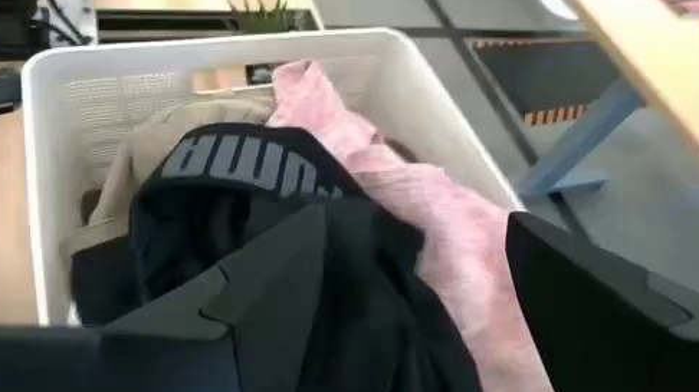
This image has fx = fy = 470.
1. fingers to the white perforated plastic bin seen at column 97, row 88 how far
Roughly 32.5 centimetres.
